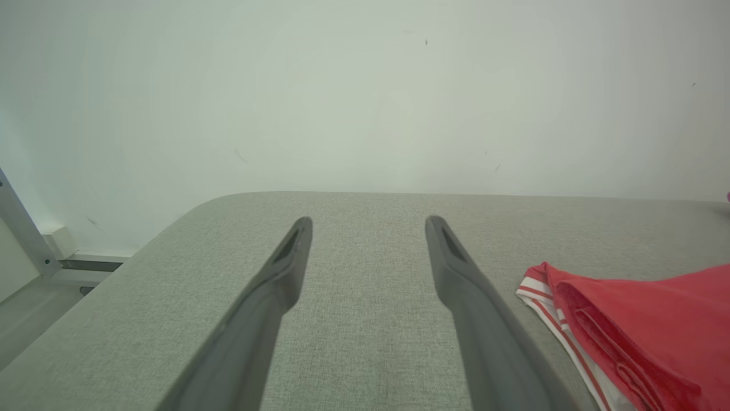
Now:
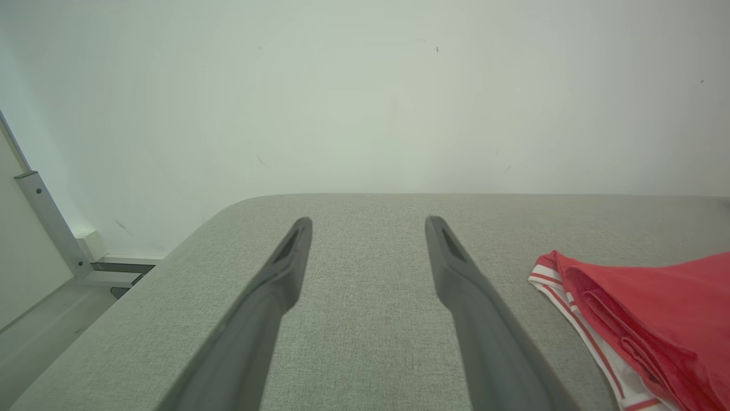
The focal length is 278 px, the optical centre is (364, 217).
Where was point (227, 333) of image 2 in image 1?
on the gripper
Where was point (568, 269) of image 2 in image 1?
[559, 284]
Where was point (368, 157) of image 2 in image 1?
[352, 153]
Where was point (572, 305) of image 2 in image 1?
[563, 323]
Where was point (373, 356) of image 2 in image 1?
[343, 382]
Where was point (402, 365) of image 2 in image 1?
[375, 392]
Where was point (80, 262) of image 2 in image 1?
[46, 260]
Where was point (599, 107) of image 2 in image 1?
[590, 107]
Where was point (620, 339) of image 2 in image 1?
[615, 365]
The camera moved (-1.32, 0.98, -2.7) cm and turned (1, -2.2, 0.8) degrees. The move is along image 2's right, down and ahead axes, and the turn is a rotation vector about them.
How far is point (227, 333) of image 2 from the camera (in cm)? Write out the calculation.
In image 1: it moves with the camera, so can't triangulate
Depth by eye ≈ 6.3 cm
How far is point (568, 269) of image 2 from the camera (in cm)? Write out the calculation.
In image 1: (559, 284)
Lens distortion: small
Corrected for the turn = (559, 284) rotated by (-1, 2.2, -0.8) degrees = (577, 288)
Parallax in y = 288 - 269 = 19 px
Pixels from centre = 288 - 217 = 71 px
Depth = (focal length × move down - pixels from centre × move ahead) / parallax = (278 × 0.98 - 71 × (-2.7)) / 19 = (272.44 - (-191.7)) / 19 = 464.14 / 19 = 24.4 cm
